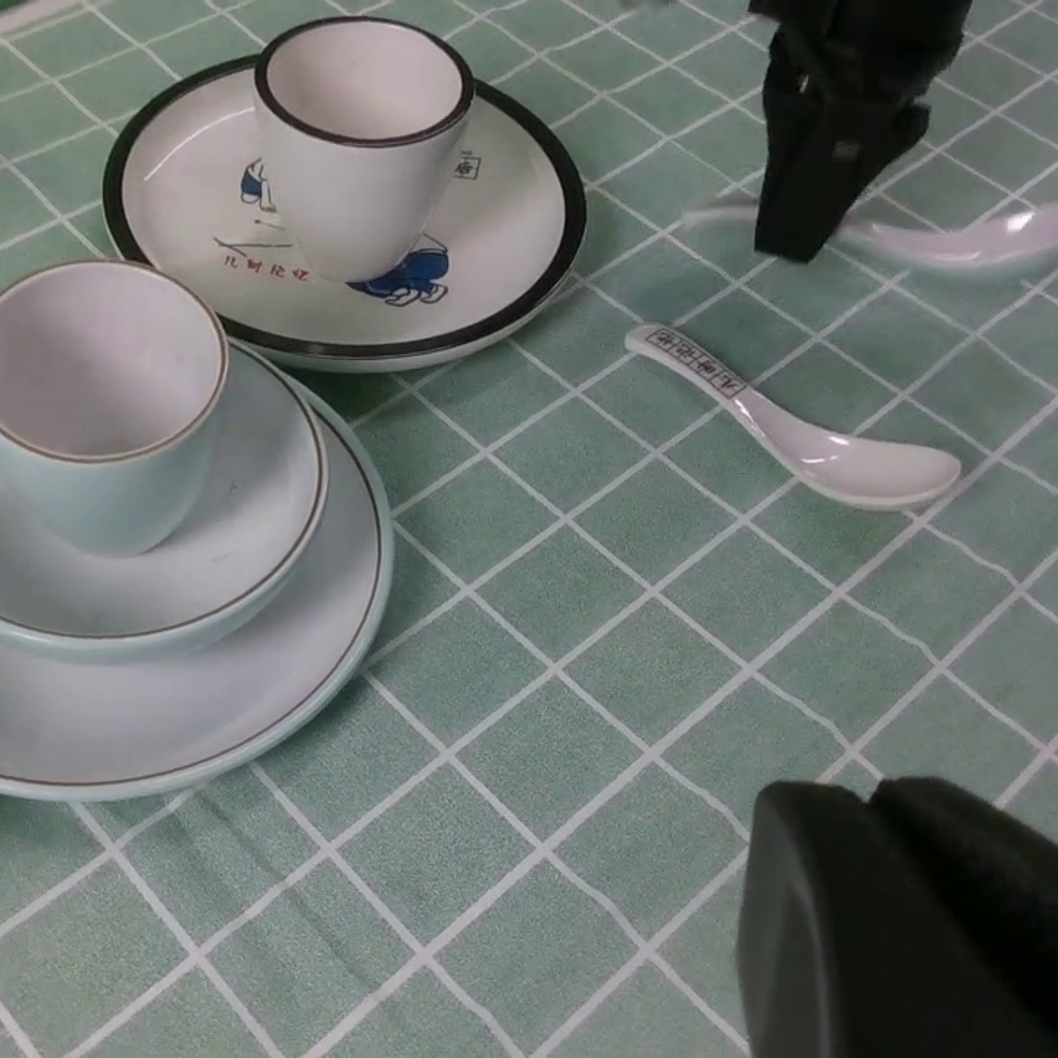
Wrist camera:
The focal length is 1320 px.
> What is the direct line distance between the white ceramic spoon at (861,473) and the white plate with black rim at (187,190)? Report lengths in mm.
Around 283 millimeters.
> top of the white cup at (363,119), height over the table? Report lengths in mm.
Around 84 millimeters.
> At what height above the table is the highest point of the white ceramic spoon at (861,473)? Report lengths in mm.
Around 26 millimeters.
